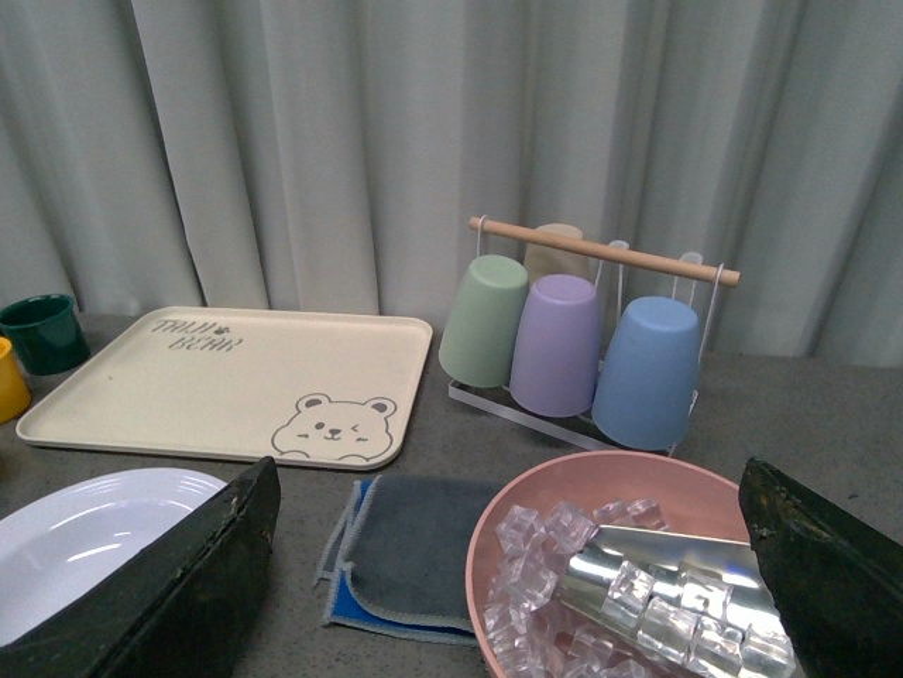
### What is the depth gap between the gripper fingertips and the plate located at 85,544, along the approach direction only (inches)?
8.2 inches in the pointing direction.

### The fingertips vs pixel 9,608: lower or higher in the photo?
The fingertips are higher in the photo.

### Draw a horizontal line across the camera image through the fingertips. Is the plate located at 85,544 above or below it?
The plate located at 85,544 appears below the fingertips in the camera image.

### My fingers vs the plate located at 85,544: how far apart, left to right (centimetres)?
About 28.3 centimetres left, I think.

